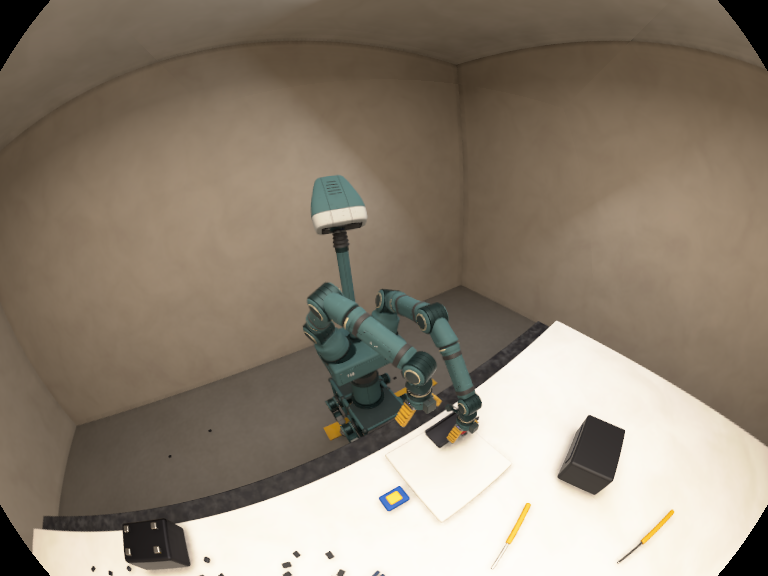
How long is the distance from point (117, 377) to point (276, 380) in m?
1.780

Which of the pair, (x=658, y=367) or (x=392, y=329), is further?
(x=658, y=367)

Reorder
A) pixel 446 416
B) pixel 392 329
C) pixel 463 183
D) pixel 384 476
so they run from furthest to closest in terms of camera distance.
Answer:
pixel 463 183 > pixel 392 329 > pixel 446 416 > pixel 384 476

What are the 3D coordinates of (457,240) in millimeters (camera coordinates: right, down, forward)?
(961, -621, 3348)

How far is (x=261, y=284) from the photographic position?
221.4 centimetres

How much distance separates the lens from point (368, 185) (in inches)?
95.45

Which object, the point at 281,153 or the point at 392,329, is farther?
the point at 281,153

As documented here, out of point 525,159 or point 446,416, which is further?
point 525,159

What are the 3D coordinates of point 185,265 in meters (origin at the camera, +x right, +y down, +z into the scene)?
(-1.646, -0.187, 1.771)

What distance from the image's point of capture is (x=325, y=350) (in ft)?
3.605

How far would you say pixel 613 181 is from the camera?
1.520 metres

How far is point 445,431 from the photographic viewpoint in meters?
0.957

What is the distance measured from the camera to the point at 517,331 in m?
2.635

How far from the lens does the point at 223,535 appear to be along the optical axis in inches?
21.01

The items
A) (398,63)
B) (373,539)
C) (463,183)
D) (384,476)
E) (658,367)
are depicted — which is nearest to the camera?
(373,539)

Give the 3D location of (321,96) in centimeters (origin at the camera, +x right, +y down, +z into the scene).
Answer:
(-54.3, -166.2, 184.7)

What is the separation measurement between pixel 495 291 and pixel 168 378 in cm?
387.1

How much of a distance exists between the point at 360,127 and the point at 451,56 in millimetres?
1449

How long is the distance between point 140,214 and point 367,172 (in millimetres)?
2069

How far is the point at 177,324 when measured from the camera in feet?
6.124

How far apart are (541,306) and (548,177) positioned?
4.577 ft

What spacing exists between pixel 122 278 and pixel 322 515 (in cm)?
229.4

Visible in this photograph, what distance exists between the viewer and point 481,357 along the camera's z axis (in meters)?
2.362
